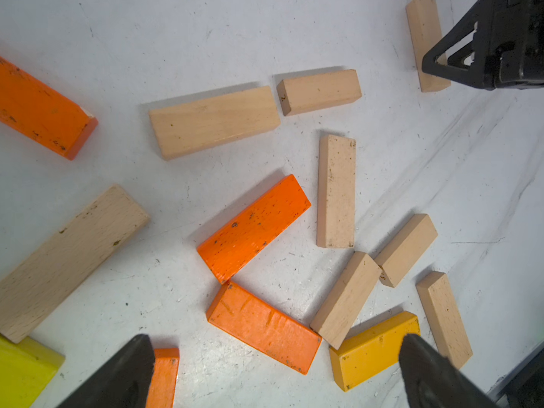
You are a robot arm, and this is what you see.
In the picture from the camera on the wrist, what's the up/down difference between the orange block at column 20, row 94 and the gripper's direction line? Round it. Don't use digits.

Seven centimetres up

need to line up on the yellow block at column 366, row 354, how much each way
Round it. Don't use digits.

Eight centimetres right / twelve centimetres down

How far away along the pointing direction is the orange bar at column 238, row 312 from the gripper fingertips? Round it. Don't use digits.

Seven centimetres

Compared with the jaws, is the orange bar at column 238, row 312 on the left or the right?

Left

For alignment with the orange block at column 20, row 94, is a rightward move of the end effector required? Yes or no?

No

